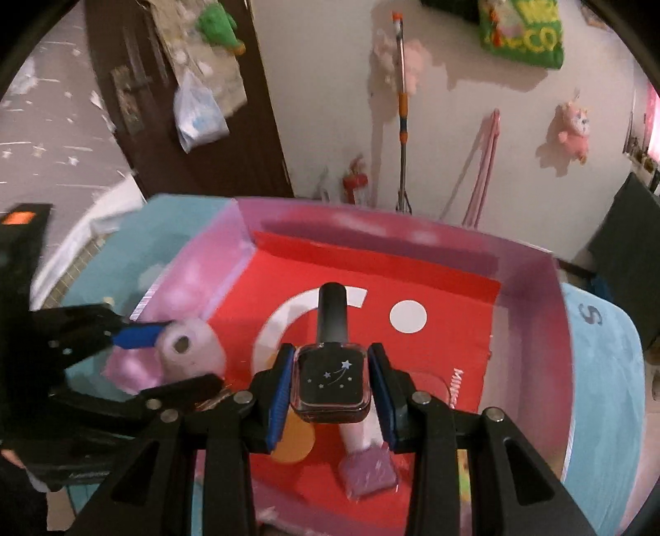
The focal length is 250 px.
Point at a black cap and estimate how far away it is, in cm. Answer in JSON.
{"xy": [333, 315], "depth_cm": 12.6}
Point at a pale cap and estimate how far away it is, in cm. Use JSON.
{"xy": [362, 433], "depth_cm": 14.9}
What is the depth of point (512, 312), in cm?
19.4
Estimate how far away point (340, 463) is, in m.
0.145
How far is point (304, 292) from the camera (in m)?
0.239
